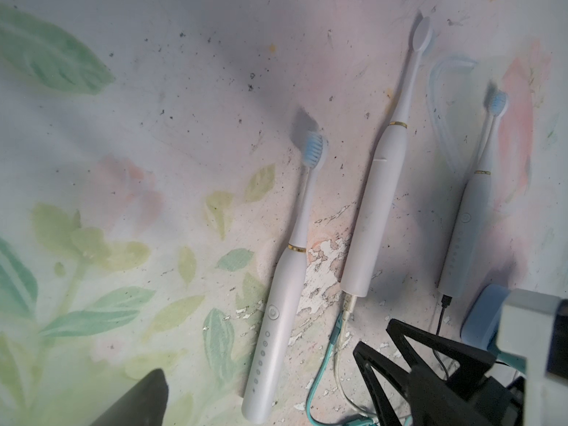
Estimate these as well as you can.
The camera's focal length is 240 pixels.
Input: Lateral shift needed to align the end effector with the black lead at (x=442, y=320)?
A. left: 21 centimeters
B. right: 21 centimeters
Output: B
Input: Estimate the distance from the camera to the black lead at (x=442, y=320).
A. 48 centimeters
B. 33 centimeters
C. 70 centimeters
D. 100 centimeters
Output: B
